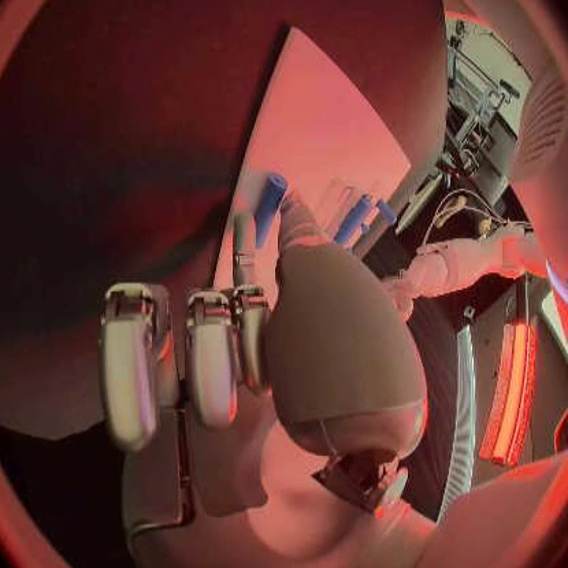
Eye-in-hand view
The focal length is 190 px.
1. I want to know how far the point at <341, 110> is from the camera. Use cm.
11.0
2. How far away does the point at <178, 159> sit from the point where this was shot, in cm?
7.4
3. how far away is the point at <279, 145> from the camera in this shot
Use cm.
10.5
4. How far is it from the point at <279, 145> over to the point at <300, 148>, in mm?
19
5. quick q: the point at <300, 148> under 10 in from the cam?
Yes
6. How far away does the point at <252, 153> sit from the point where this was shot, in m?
0.098
